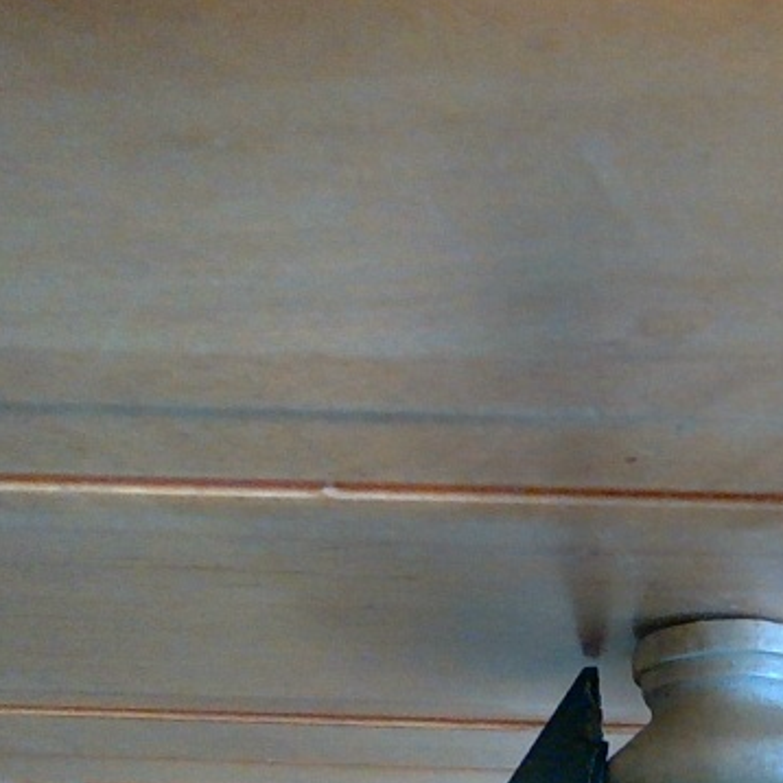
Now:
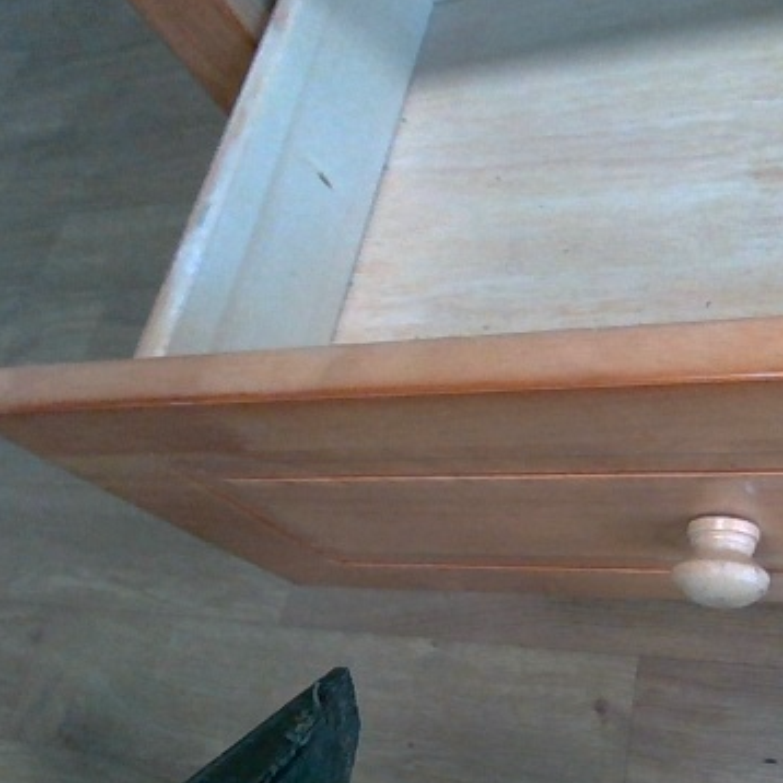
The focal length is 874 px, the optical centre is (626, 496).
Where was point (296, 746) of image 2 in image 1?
on the gripper
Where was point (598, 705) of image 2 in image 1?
out of view
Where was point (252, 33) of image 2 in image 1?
out of view
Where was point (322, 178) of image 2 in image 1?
out of view
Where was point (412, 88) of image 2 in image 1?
out of view
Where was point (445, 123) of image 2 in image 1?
out of view
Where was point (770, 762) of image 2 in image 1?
out of view
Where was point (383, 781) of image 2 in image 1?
out of view
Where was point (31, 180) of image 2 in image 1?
out of view
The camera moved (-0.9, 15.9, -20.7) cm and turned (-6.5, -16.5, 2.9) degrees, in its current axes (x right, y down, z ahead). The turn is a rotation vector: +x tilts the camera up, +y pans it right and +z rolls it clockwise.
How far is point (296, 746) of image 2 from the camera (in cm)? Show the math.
In image 1: it moves with the camera, so can't triangulate
Estimated depth ≈ 8.3 cm
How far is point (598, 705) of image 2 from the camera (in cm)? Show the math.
In image 1: out of view, so can't triangulate
Estimated depth ≈ 57.3 cm
